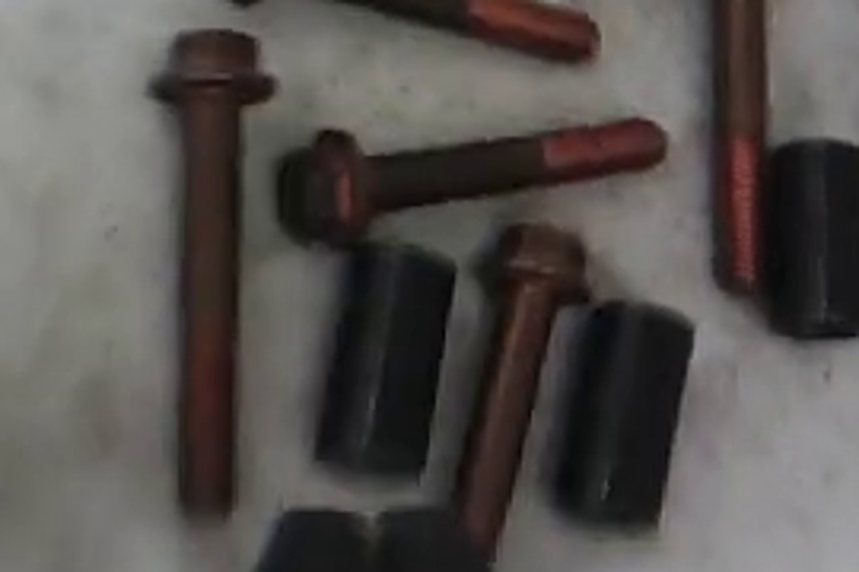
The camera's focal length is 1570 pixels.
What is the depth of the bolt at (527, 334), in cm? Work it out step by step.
Physical size ≈ 4.7 cm
Edges: (504, 524), (541, 224)
Apparent size = √((541 - 504)² + (524 - 224)²) = 302 px
Depth = focal length · physical size / apparent size = 1570 · 4.7 / 302 = 24.4 cm
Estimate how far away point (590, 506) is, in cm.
24.0
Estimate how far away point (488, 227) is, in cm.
25.8
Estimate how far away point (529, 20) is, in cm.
26.1
